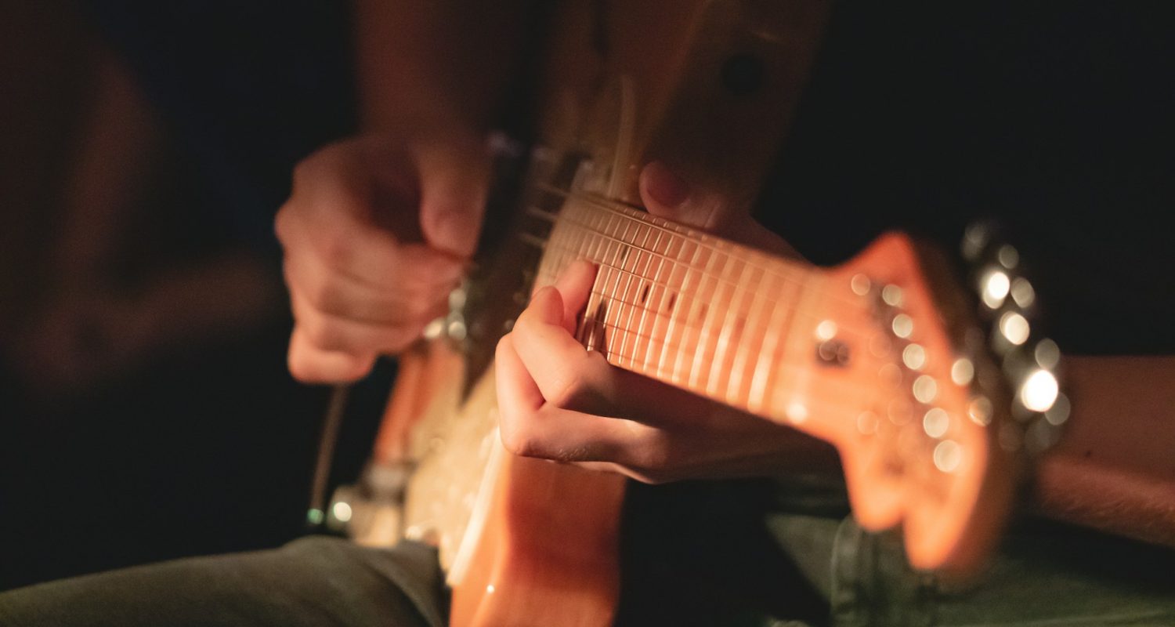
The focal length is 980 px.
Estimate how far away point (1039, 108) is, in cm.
61.9
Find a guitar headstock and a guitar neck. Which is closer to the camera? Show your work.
Guitar headstock: pixel (935, 401), depth ≈ 45.1 cm
Guitar neck: pixel (705, 313), depth ≈ 54.9 cm
Comparison: 45.1 < 54.9
Answer: guitar headstock
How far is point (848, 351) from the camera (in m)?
0.493
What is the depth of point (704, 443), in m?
0.646
